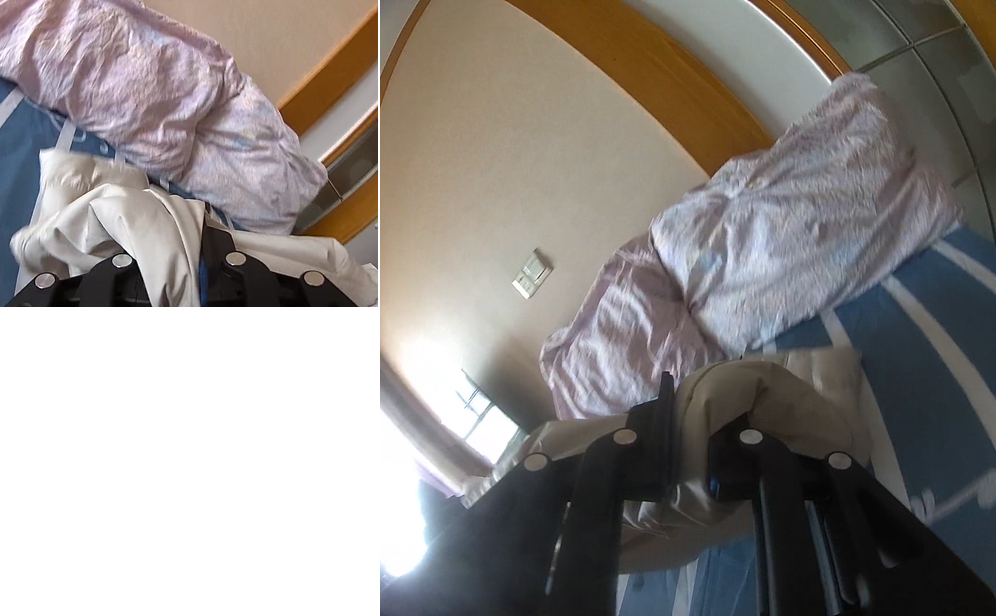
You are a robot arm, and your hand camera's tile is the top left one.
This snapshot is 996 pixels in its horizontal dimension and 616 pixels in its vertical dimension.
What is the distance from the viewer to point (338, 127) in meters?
0.858

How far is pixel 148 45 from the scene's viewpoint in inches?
18.94

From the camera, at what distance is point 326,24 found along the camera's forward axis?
2.045 feet

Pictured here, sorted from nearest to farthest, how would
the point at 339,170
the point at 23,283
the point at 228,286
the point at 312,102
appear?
the point at 228,286 → the point at 23,283 → the point at 312,102 → the point at 339,170

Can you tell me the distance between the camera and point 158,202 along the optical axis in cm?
9.4

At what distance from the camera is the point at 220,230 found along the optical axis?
9.9cm

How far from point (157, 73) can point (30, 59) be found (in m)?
0.256

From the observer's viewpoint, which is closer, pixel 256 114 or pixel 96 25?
pixel 96 25

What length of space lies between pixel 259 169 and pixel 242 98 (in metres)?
0.209

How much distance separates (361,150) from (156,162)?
1478 mm

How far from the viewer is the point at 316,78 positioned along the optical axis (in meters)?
0.712

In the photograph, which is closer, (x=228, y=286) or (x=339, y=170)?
(x=228, y=286)

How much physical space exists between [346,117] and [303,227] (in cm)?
119.9

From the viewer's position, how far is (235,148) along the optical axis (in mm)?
678

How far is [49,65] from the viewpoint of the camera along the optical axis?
388mm

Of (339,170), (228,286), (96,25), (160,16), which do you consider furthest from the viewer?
(339,170)

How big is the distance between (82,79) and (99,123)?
0.310 feet

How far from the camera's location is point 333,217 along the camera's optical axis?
162.7 centimetres

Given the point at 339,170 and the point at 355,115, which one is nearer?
the point at 355,115

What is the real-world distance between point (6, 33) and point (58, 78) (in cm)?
14.8

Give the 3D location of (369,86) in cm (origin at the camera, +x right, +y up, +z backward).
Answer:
(69.9, 25.0, -77.0)

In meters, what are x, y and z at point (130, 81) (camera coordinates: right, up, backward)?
(-0.114, 0.140, -0.470)

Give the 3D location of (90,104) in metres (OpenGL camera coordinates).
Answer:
(-0.190, 0.094, -0.457)
